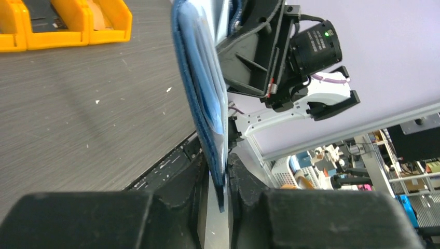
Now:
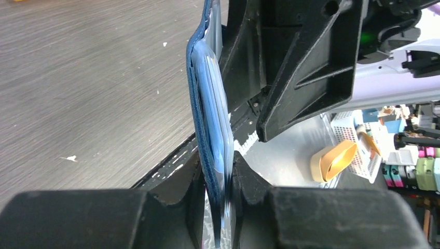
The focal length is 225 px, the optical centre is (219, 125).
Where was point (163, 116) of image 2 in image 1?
[92, 170]
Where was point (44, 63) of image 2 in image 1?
out of view
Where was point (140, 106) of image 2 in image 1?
[65, 160]
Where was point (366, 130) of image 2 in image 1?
[304, 175]
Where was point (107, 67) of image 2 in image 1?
[29, 122]
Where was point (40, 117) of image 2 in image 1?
out of view
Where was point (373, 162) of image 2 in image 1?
hidden
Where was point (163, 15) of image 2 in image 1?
[96, 77]
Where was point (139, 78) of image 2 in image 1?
[66, 133]
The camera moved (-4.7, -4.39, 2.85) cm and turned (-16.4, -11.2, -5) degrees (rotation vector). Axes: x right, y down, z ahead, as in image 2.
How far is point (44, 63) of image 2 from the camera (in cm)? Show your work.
Match in image 1: out of view, so can't triangulate
Depth by eye ≈ 33.2 cm
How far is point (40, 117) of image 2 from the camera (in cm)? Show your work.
Match in image 1: out of view, so can't triangulate
Depth by eye ≈ 32.2 cm
